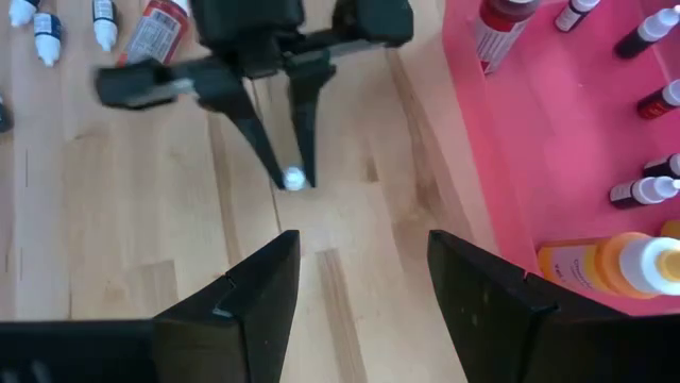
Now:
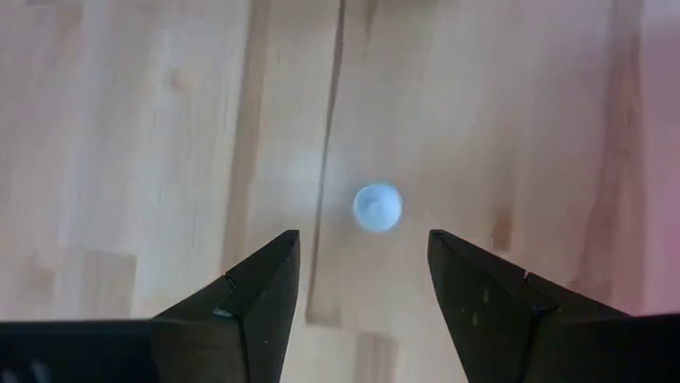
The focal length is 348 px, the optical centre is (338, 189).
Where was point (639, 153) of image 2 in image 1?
[424, 117]
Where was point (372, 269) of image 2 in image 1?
[312, 219]
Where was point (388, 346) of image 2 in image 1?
[334, 259]
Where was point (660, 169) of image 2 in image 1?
[436, 121]
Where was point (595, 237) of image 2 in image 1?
[419, 163]
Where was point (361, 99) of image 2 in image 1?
[279, 134]
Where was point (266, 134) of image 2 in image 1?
[233, 168]
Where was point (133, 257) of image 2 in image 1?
[172, 264]
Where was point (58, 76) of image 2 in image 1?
[104, 174]
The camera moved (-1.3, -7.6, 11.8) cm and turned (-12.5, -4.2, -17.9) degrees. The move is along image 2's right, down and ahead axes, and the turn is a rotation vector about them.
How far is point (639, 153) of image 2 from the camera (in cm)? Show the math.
In image 1: (424, 117)
Lens distortion: small
Without the rotation = (424, 117) rotated by (12.5, 4.2, 17.9) degrees = (490, 69)
Parallax in x = 490 - 639 = -149 px
Pixels from centre = 490 - 338 = 152 px
Depth = (focal length · move right - pixels from centre · move ahead) / parallax = (348 · (-1.3) - 152 · 11.8) / (-149) = (-452.4 - 1793.6) / (-149) = -2246 / (-149) = 15.1 cm
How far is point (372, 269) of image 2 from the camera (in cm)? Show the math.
In image 1: (312, 219)
Lens distortion: small
Without the rotation = (312, 219) rotated by (12.5, 4.2, 17.9) degrees = (341, 138)
Parallax in y = 138 - 269 = -131 px
Pixels from centre = 138 - 189 = -51 px
Depth = (focal length · move down - pixels from centre · move ahead) / parallax = (348 · (-7.6) - (-51) · 11.8) / (-131) = (-2644.8 - (-601.8)) / (-131) = -2043 / (-131) = 15.6 cm
